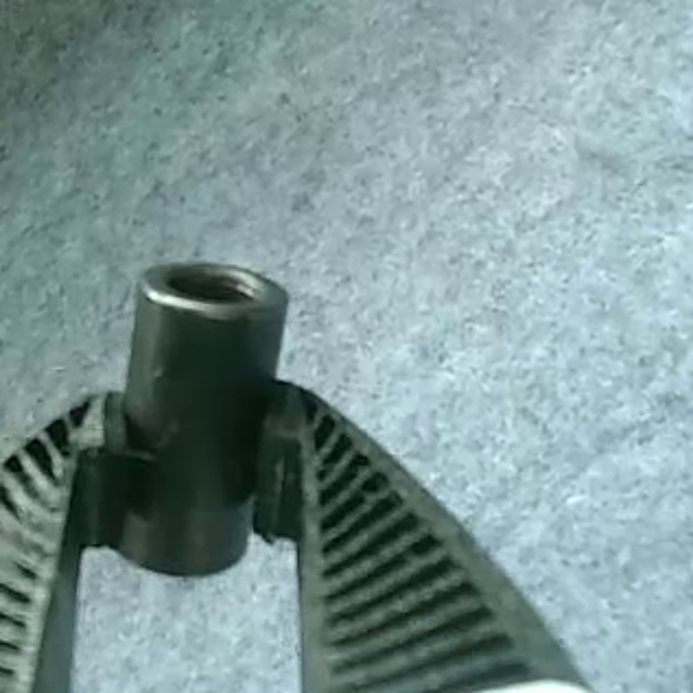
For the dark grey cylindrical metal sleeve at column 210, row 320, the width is 0.6 inches.
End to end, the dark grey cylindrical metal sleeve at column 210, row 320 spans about 1.5 inches.
